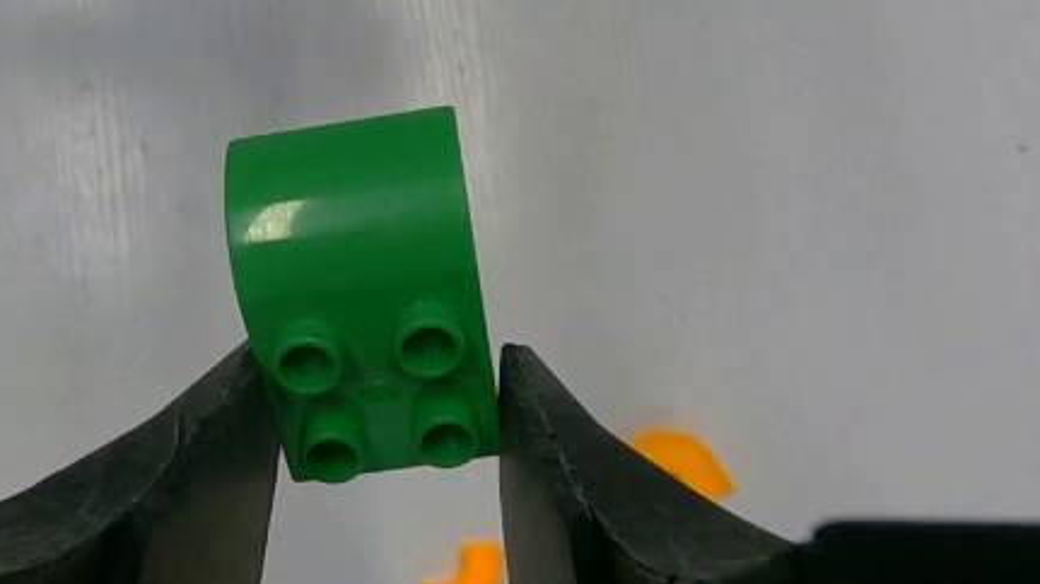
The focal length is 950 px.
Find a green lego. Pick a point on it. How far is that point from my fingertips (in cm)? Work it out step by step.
Where the fingertips would meet: pixel (388, 363), depth ~ 14.9 cm
Green lego: pixel (346, 215), depth ~ 12.1 cm
Ahead = object depth - fingertip depth = 12.1 - 14.9 = -2.8 cm
Right of the fingertips ~ -0.4 cm
Down from the fingertips ~ -2.2 cm
Distance = sqrt(ahead**2 + right**2 + down**2) = sqrt((-2.8)**2 + (-0.4)**2 + (-2.2)**2) = 3.6 cm
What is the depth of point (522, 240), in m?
0.385
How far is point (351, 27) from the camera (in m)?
0.390
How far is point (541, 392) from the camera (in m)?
0.116
